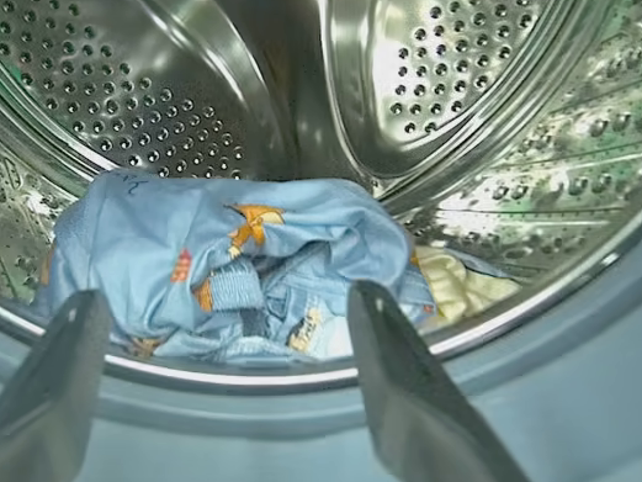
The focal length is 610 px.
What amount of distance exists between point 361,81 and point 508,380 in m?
0.30

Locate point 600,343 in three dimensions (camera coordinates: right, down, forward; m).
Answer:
(0.085, 0.031, 0.201)

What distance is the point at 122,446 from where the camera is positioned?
0.20 meters

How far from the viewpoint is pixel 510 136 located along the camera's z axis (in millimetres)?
448

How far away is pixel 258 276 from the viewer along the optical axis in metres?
0.28

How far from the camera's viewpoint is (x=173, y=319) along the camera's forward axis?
25.0cm

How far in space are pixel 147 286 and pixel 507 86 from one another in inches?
13.26

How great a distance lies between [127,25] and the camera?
414mm

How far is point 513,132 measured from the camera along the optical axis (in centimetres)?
44.7

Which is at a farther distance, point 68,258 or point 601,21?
point 601,21

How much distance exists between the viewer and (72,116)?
0.44 m

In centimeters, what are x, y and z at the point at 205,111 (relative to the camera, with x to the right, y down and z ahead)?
(-9.0, -9.9, 46.0)

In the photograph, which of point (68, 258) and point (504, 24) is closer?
point (68, 258)

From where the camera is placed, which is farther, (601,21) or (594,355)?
(601,21)

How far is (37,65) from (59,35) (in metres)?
0.03

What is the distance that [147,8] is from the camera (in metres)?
0.41

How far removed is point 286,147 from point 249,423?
0.29 meters
